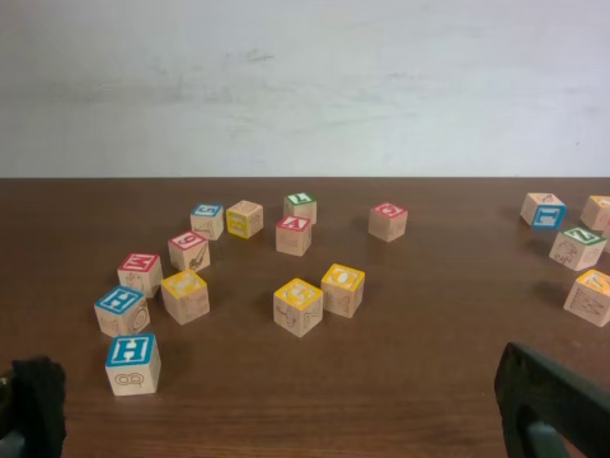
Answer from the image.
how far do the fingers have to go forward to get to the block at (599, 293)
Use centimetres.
21.0
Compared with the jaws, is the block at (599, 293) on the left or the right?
right
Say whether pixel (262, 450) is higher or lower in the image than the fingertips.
lower
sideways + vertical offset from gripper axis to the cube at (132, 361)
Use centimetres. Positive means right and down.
(-9.0, 12.9)
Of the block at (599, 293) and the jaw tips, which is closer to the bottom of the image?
the jaw tips
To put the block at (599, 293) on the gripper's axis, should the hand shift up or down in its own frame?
down
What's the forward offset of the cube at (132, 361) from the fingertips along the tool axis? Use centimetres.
13.7
